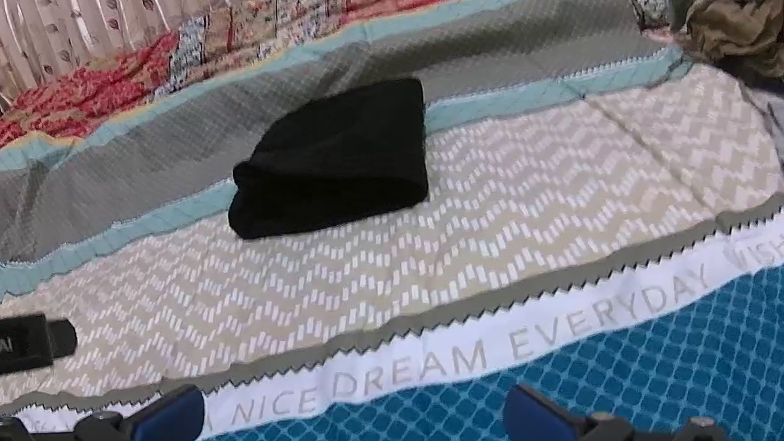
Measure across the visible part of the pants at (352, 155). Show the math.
True size ≈ 20.2 cm
Edges: (236, 184), (425, 137)
Apparent size = √((425 - 236)² + (184 - 137)²) = 195 px
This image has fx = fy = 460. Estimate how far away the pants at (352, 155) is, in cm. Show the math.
Depth = focal length · true size / apparent size = 460 · 20.2 / 195 = 47.7 cm
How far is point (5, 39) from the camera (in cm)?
111.8
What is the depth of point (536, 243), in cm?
31.7
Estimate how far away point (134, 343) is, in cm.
41.7
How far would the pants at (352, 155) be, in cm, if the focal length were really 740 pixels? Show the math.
Depth = focal length · true size / apparent size = 740 · 20.2 / 195 = 76.7 cm
